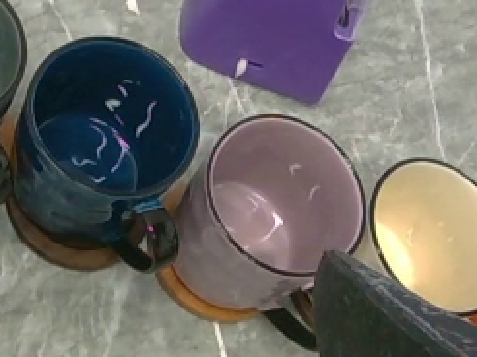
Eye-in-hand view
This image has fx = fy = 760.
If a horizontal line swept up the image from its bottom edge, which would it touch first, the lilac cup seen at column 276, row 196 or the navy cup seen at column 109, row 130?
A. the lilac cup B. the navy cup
A

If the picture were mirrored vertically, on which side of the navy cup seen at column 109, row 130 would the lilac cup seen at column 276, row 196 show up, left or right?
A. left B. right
B

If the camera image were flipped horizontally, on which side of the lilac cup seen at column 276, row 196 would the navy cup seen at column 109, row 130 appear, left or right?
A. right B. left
A

